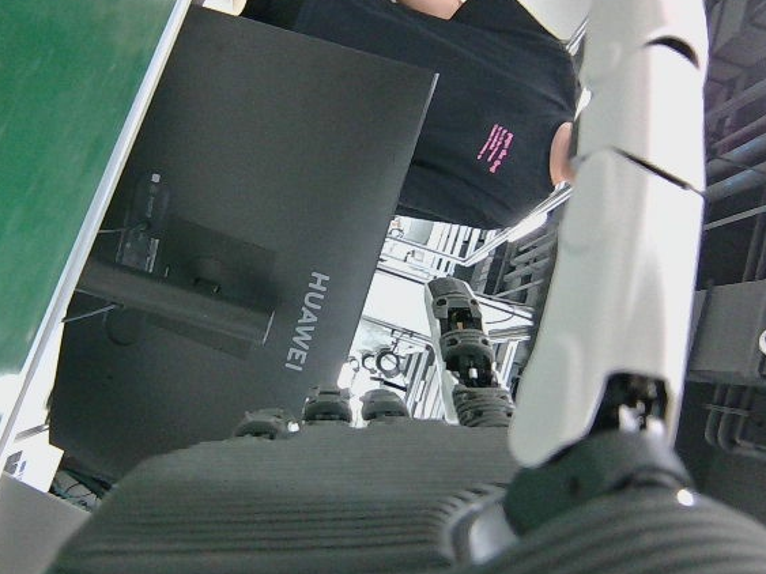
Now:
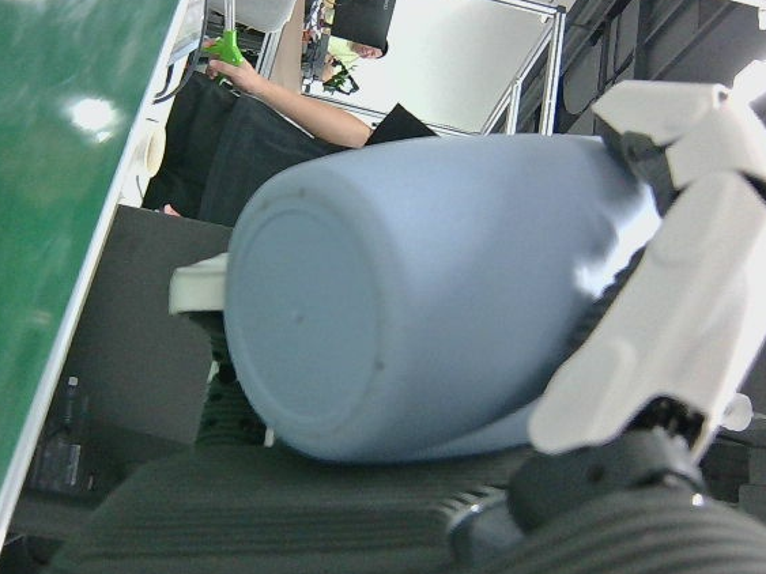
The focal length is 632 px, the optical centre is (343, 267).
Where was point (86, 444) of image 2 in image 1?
[164, 239]
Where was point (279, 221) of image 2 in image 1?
out of view
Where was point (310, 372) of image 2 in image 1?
out of view
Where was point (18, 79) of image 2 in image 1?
out of view
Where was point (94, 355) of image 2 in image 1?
[177, 155]
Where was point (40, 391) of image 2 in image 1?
[149, 69]
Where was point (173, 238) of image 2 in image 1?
[260, 44]
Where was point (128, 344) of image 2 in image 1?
[209, 147]
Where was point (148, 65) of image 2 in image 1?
out of view
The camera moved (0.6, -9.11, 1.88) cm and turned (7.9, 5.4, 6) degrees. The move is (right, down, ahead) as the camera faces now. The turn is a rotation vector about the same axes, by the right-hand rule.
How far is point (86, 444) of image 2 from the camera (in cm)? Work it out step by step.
In image 1: (164, 239)
Lens distortion: small
Without the rotation = (164, 239) rotated by (-7.9, -5.4, -6) degrees = (99, 350)
Disparity in y = 350 - 444 = -94 px
Pixels from centre = 350 - 267 = 83 px
Depth = (focal length * move down - pixels from centre * move ahead) / disparity = (632 * (-9.11) - 83 * 1.88) / (-94) = (-5757.52 - 156.04) / (-94) = -5913.56 / (-94) = 62.9 cm
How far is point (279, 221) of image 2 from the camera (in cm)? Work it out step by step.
In image 1: out of view, so can't triangulate
Depth: about 10.2 cm
